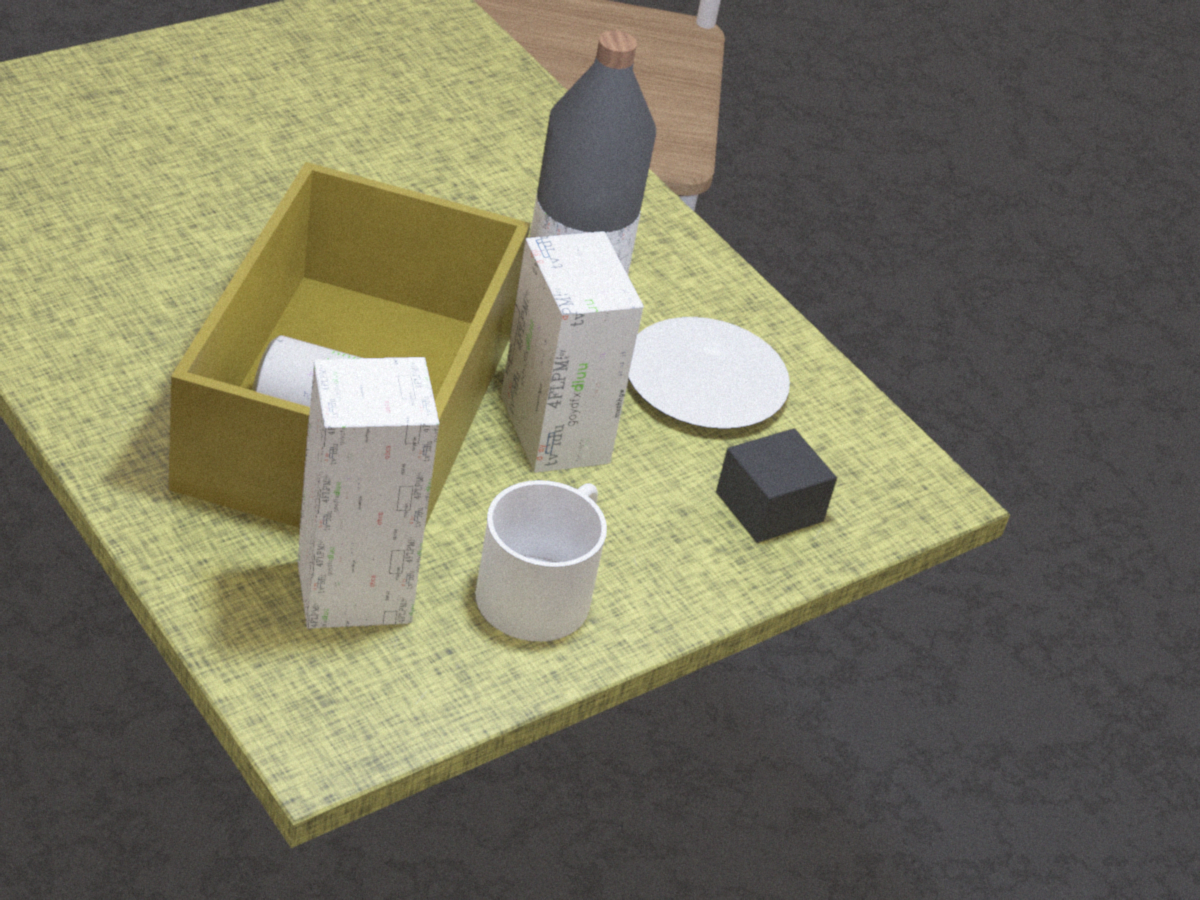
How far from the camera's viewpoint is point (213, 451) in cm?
167.0

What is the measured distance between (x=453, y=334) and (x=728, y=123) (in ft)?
6.573

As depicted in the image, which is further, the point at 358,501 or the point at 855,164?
the point at 855,164

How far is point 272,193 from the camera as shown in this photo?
6.587 ft

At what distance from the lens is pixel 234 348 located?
1.753 metres

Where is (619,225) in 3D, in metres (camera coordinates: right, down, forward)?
(0.016, -0.184, 1.783)

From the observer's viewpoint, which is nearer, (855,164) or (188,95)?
(188,95)

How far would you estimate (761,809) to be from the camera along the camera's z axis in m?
2.705

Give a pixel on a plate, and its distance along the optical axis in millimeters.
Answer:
(708, 372), 1908 millimeters

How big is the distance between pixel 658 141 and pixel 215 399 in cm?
139.3

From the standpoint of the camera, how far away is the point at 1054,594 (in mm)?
3065

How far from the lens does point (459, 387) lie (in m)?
1.696

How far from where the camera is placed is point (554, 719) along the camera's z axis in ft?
5.292

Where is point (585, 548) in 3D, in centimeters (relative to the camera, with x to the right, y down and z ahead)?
(-1.1, 7.6, 167.8)

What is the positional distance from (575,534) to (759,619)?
160 mm

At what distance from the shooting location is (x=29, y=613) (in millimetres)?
2758

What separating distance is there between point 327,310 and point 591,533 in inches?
14.77

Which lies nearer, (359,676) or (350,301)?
(359,676)
